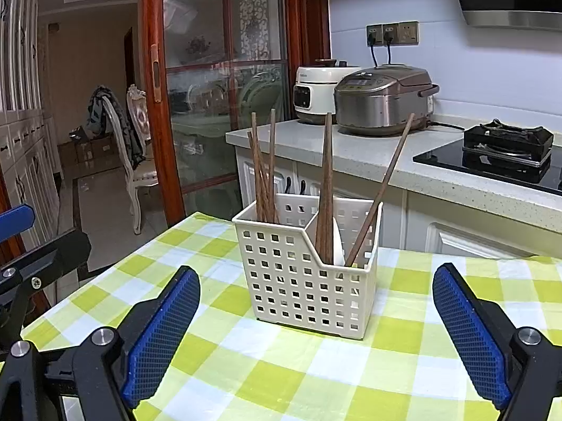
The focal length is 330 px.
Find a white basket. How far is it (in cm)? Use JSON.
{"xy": [298, 290], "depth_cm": 34.8}
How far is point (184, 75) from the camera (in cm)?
118.9
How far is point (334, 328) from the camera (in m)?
0.354
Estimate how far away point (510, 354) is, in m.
0.064
